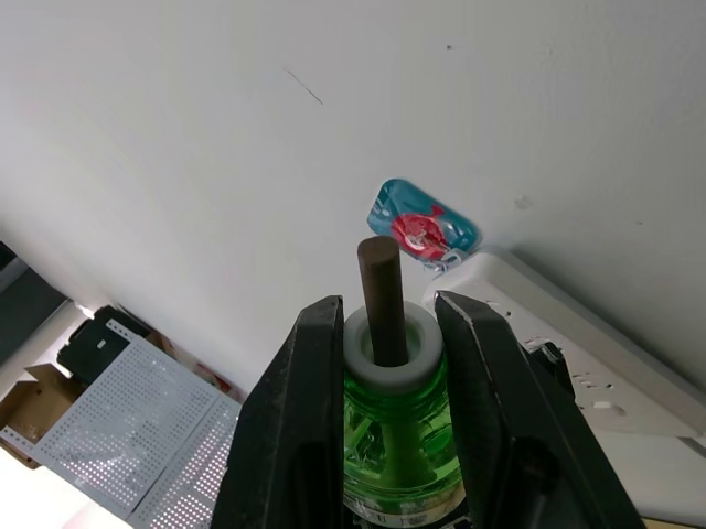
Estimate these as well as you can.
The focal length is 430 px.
Prompt: Point (x=376, y=433) is how far from the camera? Report lengths in inches. A rough figure will do. Say it as you would aloud.
Response: four inches

Prompt: What depth does the camera see point (x=421, y=486) at? Report lengths in inches. A rough figure will do. Say it as you would aloud.
Response: four inches

Prompt: What's the camera's distance to point (x=521, y=312)? Report lengths in inches. A rough figure will do. Say it as you would aloud.
Response: ten inches

Prompt: I'm wondering how far point (x=387, y=230) is from point (x=456, y=389). Report lengths in inches. A rough figure will do. Say it as you would aloud.
Response: ten inches

Prompt: Which is closest to the camera between point (x=387, y=230) and point (x=399, y=328)?
Response: point (x=399, y=328)

Prompt: what is distance between point (x=376, y=433) and point (x=521, y=312)
Report lengths in inches. A rough figure will do. Say it as you would aloud.
Response: seven inches

Prompt: Estimate, in the real 3D scene, the distance from point (x=421, y=486) to point (x=249, y=419). Report lengths in inches. A rough figure will do. Say it as you would aloud.
Response: two inches

